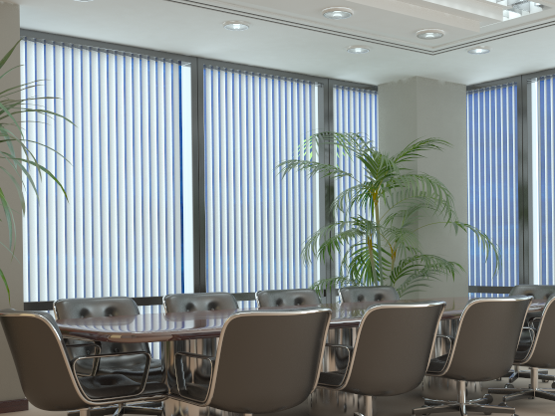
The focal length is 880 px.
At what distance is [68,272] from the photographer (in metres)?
7.73

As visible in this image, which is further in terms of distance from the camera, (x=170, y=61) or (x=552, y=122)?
(x=552, y=122)

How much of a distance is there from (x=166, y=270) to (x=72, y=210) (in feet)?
3.55

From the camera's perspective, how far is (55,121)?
781 centimetres

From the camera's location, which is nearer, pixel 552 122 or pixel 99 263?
pixel 99 263

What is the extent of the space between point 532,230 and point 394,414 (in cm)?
380

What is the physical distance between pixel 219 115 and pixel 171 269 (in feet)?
5.29

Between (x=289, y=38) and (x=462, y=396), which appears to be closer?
(x=462, y=396)

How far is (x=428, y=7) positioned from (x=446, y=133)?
10.8ft

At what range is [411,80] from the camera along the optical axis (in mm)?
9419

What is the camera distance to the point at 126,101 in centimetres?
815

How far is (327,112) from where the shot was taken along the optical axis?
9.45m

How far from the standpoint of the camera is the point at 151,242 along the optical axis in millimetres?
8295

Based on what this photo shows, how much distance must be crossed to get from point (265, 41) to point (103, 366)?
3455 millimetres

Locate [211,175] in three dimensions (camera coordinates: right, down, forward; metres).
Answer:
(-0.64, -0.31, 8.68)

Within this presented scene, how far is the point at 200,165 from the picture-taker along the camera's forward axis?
8476 millimetres

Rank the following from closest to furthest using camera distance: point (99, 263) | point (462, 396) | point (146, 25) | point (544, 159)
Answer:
point (462, 396), point (146, 25), point (99, 263), point (544, 159)

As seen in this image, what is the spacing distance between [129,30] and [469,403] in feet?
13.7

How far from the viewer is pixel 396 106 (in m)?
9.59

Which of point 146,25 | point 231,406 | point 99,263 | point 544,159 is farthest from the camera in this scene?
point 544,159

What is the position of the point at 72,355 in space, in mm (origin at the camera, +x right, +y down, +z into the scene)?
(-1367, 991, 5941)

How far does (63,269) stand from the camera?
7.73 m

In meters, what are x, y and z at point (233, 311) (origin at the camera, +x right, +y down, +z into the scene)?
(-0.31, 0.73, 6.18)
